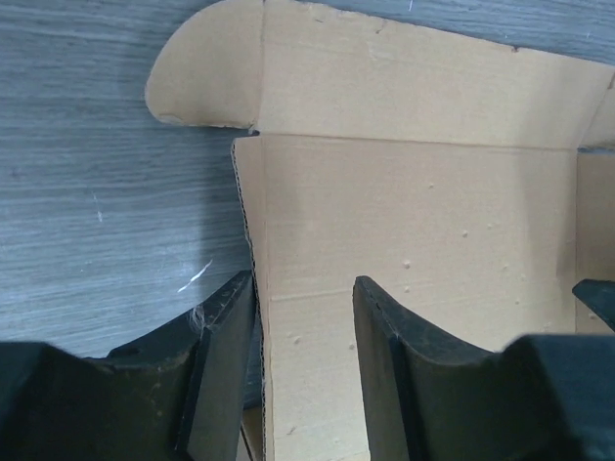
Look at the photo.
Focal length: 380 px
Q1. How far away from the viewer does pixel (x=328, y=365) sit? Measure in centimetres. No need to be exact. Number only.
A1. 23

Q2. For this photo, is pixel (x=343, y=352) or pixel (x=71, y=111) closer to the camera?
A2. pixel (x=71, y=111)

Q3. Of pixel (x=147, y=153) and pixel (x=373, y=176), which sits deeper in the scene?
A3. pixel (x=373, y=176)

